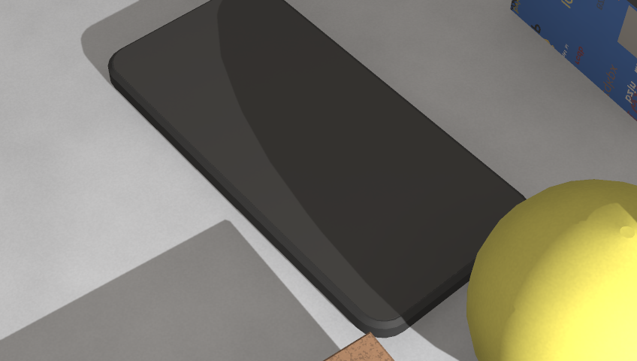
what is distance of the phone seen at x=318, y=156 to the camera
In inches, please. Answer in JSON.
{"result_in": 13.4}
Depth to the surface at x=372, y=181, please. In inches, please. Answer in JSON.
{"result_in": 13.2}
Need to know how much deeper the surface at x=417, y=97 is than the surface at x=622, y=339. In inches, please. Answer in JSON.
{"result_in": 4.9}
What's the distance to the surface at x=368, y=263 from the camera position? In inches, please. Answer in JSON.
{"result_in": 12.5}
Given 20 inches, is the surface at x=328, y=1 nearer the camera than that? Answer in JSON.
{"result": true}
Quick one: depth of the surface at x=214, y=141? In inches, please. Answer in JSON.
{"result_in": 13.6}
